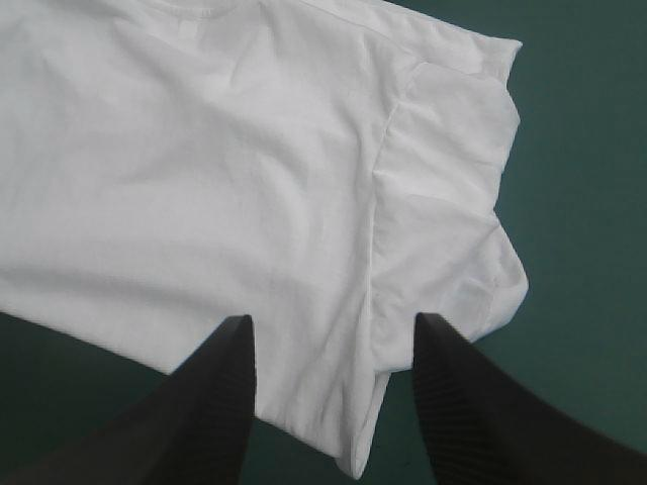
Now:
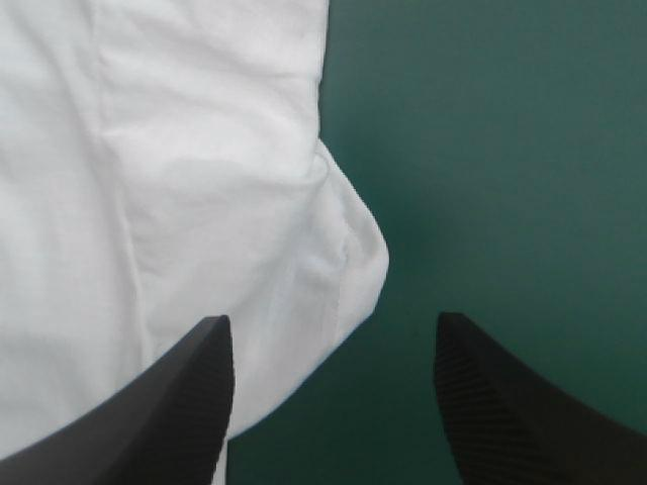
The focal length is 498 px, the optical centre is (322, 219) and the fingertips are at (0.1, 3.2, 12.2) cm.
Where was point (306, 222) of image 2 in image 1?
[474, 255]
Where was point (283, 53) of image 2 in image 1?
[486, 151]
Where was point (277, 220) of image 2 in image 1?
[466, 240]
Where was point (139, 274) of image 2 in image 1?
[372, 252]
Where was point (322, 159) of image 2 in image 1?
[496, 216]
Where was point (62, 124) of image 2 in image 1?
[349, 163]
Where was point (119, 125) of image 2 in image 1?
[384, 169]
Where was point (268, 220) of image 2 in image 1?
[460, 238]
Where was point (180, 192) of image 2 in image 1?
[414, 210]
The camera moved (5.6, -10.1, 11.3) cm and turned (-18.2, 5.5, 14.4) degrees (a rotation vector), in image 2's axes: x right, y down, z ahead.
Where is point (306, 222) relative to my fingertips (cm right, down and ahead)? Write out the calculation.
Same point in image 1: (474, 255)
Lens distortion: small
Without the rotation = (474, 255) rotated by (18.2, -5.5, -14.4) degrees = (412, 63)
Shift in y = 63 - 222 = -159 px
Pixels from centre = 63 - 219 = -156 px
Depth = (focal length × move down - pixels from centre × move ahead) / shift = (498 × (-10.1) - (-156) × 11.3) / (-159) = (-5029.8 - (-1762.8)) / (-159) = -3267 / (-159) = 20.5 cm
Right of the camera = (x - centre x) × depth / focal length = (306 - 322) × 20.5 / 498 = -0.7 cm
Down from the camera = (y - centre y) × depth / focal length = (222 - 219) × 20.5 / 498 = 0.1 cm
From the fingertips = (right, down, depth) - fingertips = (-0.7, 0.1, 20.5) - (0.1, 3.2, 12.2) = (-0.8, -3.1, 8.3) cm
Between the fingers? no
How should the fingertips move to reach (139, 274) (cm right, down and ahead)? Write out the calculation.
Same point in image 1: (372, 252)
Lens distortion: small
Without the rotation = (372, 252) rotated by (18.2, -5.5, -14.4) degrees = (311, 85)
Shift in y = 85 - 274 = -189 px
Pixels from centre = 85 - 219 = -134 px
Depth = (focal length × move down - pixels from centre × move ahead) / shift = (498 × (-10.1) - (-134) × 11.3) / (-189) = (-5029.8 - (-1514.2)) / (-189) = -3515.6 / (-189) = 18.6 cm
Right of the camera = (x - centre x) × depth / focal length = (139 - 322) × 18.6 / 498 = -6.8 cm
Down from the camera = (y - centre y) × depth / focal length = (274 - 219) × 18.6 / 498 = 2.1 cm
From the fingertips = (right, down, depth) - fingertips = (-6.8, 2.1, 18.6) - (0.1, 3.2, 12.2) = (-6.9, -1.1, 6.4) cm
Between the fingers? no
